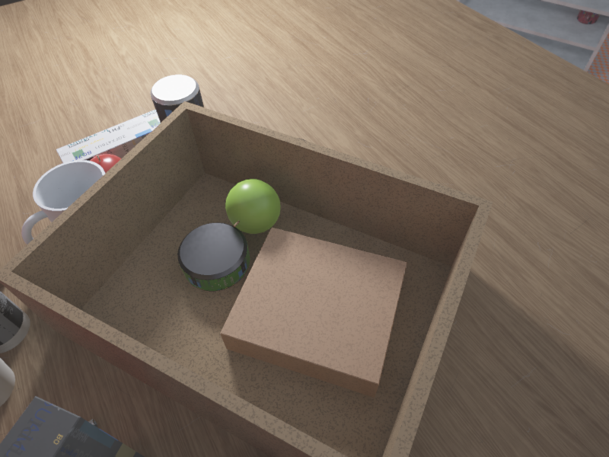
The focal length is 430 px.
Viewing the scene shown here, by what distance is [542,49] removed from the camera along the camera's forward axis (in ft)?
2.773

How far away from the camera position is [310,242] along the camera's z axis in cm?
51.9

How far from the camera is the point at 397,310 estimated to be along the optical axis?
50.8 cm

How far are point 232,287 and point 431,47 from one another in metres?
0.639

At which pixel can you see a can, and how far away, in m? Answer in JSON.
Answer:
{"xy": [214, 257], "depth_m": 0.518}

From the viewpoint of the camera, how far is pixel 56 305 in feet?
1.281

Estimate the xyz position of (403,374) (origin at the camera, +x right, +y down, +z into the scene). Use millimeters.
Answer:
(106, 155, 462)

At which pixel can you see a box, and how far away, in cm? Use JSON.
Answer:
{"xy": [317, 310], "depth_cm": 46.4}

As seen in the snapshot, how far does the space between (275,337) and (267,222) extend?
0.479ft

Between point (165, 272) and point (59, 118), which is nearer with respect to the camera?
point (165, 272)

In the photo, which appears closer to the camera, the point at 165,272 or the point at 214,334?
the point at 214,334

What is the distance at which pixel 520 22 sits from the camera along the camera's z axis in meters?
1.839

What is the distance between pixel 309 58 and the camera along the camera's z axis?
846 mm

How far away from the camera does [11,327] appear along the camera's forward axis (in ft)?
1.573

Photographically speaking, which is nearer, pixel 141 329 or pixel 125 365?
pixel 125 365

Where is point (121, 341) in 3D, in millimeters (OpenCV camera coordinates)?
(-155, 96, 368)

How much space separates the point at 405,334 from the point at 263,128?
0.974 feet

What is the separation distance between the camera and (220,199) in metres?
0.621

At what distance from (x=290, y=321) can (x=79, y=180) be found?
1.139 ft
